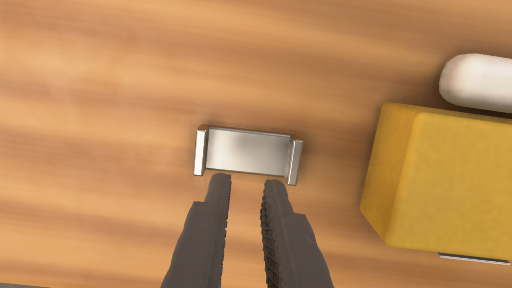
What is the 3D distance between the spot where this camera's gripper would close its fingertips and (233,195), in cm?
7.4

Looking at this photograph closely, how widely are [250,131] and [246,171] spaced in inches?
1.22

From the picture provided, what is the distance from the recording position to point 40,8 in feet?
0.80

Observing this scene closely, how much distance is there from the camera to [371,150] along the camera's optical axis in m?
0.27

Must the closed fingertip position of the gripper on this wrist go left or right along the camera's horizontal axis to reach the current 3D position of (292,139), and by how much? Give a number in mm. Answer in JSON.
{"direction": "right", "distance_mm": 32}

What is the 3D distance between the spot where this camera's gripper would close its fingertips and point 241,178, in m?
0.07

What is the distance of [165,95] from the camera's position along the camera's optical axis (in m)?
0.26

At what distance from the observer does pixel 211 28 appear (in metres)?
0.25

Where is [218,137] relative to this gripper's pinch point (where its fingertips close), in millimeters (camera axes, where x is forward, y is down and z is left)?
(55, -35, 22)

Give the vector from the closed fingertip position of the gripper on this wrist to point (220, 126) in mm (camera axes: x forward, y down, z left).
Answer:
(56, -43, 20)

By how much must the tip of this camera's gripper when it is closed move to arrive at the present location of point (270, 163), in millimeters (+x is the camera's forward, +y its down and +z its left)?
(61, -15, -17)

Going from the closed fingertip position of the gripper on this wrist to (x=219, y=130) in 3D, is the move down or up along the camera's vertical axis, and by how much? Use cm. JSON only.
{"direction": "up", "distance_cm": 4.0}

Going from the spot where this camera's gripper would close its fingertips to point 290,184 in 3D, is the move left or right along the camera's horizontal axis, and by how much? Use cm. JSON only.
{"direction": "right", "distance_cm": 3.1}

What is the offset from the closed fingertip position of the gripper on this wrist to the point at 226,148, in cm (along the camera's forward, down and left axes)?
(5.8, -2.7, 1.6)

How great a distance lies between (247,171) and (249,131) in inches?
1.22

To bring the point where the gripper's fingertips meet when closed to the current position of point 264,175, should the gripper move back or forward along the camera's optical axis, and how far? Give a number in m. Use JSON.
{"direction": "forward", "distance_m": 0.065}

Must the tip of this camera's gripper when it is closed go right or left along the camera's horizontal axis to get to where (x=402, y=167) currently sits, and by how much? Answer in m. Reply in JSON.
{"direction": "right", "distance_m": 0.097}

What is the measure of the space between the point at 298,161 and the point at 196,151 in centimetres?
7.2

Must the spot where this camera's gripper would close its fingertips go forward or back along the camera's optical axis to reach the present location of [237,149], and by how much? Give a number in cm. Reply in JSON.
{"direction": "forward", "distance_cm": 5.8}

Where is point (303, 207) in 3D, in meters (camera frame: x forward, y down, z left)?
(0.283, 0.051, -0.038)
